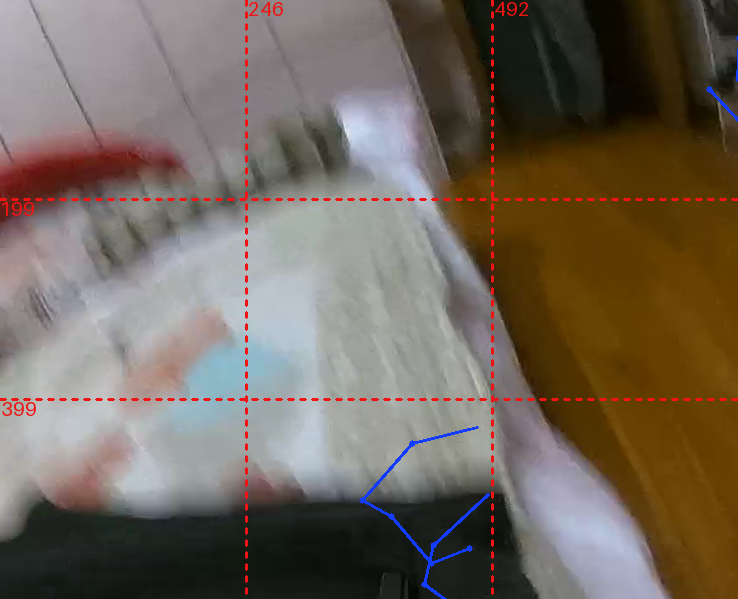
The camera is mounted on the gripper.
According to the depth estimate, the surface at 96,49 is 1.9 metres from the camera.
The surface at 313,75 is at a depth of 2.1 metres.
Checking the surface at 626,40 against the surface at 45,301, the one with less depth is the surface at 45,301.
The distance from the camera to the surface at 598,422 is 0.9 metres.
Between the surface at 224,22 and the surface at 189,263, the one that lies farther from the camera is the surface at 224,22.
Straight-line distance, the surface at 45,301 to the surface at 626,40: 2.6 metres.
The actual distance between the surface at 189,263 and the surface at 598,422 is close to 0.7 metres.
